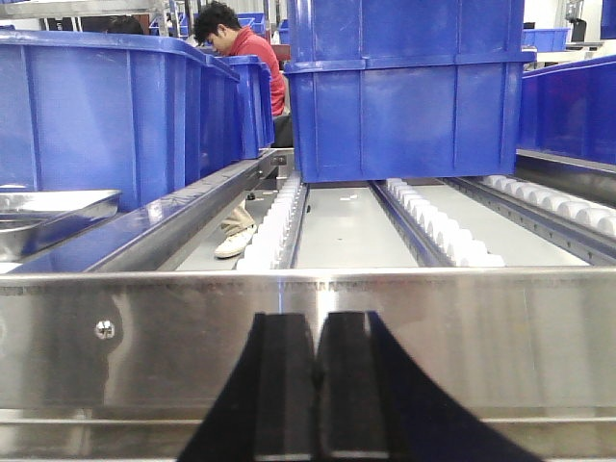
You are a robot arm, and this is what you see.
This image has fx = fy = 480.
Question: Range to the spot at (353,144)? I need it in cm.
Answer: 73.9 cm

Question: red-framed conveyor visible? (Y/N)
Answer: N

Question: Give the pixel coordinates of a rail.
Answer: (481,337)

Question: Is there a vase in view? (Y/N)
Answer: N

